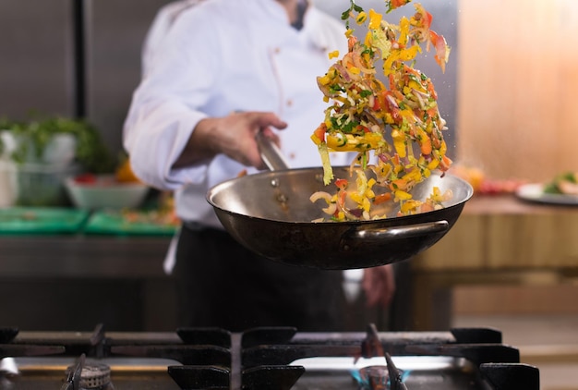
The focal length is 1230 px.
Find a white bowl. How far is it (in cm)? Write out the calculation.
Location: (105, 193)
Opposite edges: (66, 190), (145, 195)
Size in pixels = √((145 − 66)² + (195 − 190)²) = 79 px
True size ≈ 21.2 cm
Depth = focal length × true size ÷ size in pixels = 1230 × 21.2 ÷ 79 = 330.1 cm
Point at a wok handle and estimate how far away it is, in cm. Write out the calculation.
Location: (399, 231)
Opposite edges: (349, 237), (449, 225)
Size in pixels = √((449 − 349)² + (237 − 225)²) = 101 px
True size ≈ 13.3 cm
Depth = focal length × true size ÷ size in pixels = 1230 × 13.3 ÷ 101 = 162.0 cm
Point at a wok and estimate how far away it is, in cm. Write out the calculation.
Location: (327, 244)
Opposite edges: (216, 213), (451, 227)
Size in pixels = √((451 − 216)² + (227 − 213)²) = 235 px
True size ≈ 32.6 cm
Depth = focal length × true size ÷ size in pixels = 1230 × 32.6 ÷ 235 = 170.6 cm
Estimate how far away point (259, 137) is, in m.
2.012
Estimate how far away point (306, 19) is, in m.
2.405
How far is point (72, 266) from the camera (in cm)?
306.2
